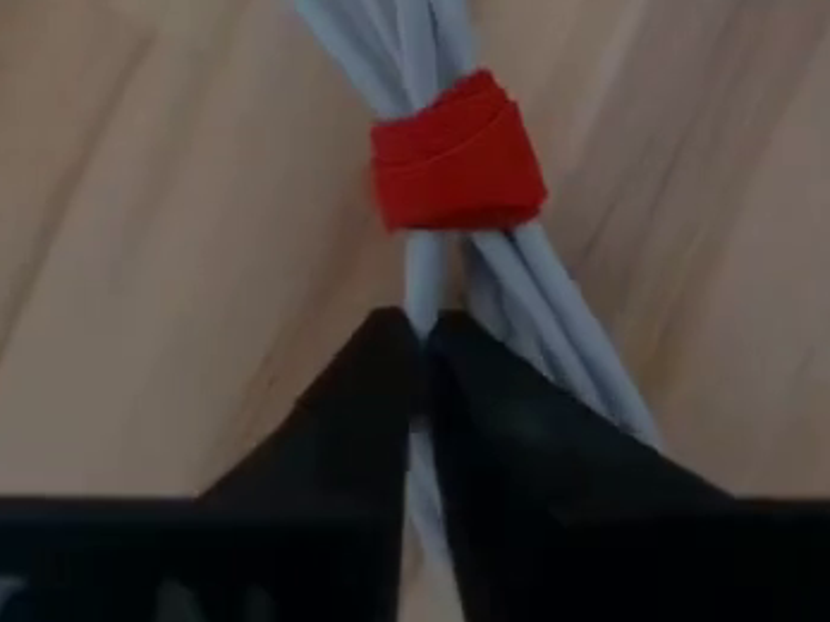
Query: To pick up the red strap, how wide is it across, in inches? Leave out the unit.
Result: 0.8
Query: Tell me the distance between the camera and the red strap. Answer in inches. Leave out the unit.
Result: 3.7
